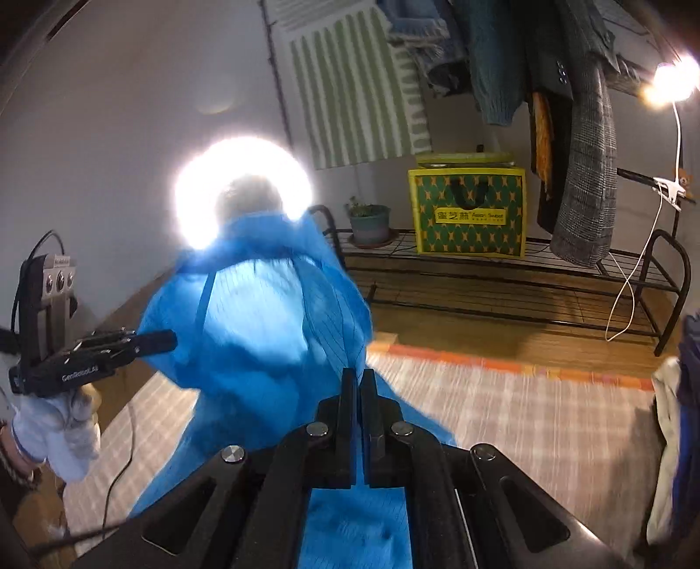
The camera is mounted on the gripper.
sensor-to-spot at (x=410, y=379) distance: 12 in.
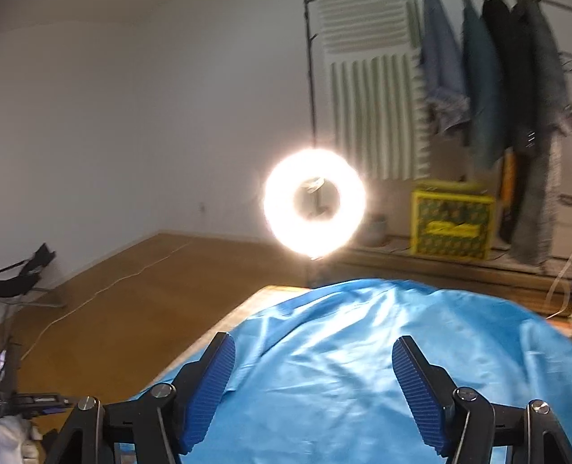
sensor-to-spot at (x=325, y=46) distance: 38 in.
